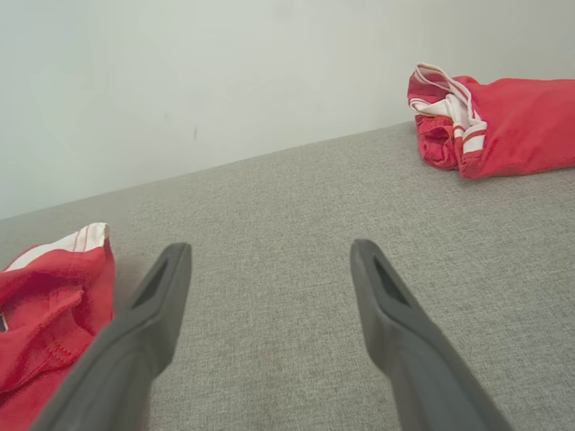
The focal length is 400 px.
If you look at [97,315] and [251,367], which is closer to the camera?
[251,367]

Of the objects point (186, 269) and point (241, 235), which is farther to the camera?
point (241, 235)

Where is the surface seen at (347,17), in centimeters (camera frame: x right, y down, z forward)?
(7.9, -25.8, 53.6)

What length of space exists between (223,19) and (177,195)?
0.28m

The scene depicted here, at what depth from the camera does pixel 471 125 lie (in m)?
0.28

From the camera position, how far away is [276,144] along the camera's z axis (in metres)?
0.61

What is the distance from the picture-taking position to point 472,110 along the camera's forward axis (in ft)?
1.01

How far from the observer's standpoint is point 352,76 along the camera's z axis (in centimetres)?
56.9

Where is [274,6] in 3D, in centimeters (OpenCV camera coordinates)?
(-1.7, -26.9, 52.7)

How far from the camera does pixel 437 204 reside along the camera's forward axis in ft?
0.90

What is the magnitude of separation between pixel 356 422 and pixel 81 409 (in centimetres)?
13.1

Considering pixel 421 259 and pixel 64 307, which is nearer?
pixel 64 307

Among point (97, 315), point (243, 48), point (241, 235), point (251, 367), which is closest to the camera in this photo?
point (251, 367)

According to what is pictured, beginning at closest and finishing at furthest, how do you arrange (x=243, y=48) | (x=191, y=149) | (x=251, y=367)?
1. (x=251, y=367)
2. (x=243, y=48)
3. (x=191, y=149)

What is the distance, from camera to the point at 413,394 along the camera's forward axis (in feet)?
0.22

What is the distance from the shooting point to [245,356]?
0.20 meters

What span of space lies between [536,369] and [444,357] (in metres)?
0.12

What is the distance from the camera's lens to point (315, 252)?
256mm

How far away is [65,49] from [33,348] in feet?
1.61

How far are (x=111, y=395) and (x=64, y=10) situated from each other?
0.60m

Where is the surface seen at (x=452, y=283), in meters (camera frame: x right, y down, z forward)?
(0.088, 0.036, 0.211)

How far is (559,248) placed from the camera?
8.51 inches

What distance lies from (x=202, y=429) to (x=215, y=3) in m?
0.51
